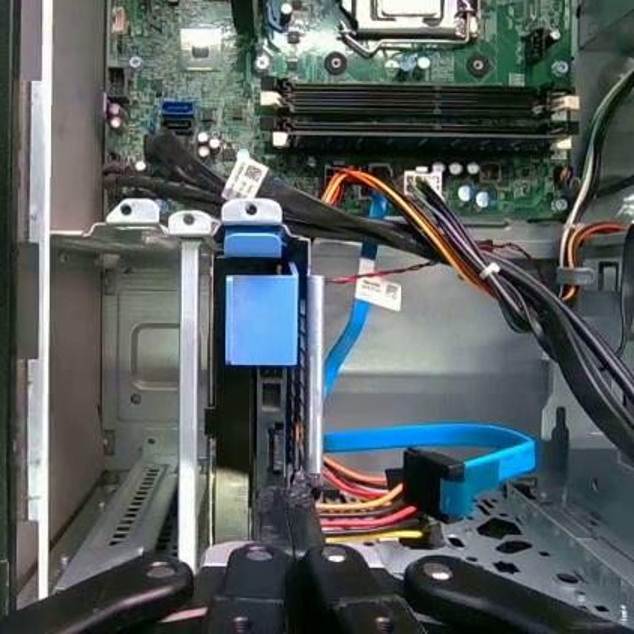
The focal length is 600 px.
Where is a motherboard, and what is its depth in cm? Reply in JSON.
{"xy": [394, 47], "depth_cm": 31.0}
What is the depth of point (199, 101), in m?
0.311
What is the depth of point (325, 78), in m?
0.312
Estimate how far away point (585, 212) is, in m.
0.318
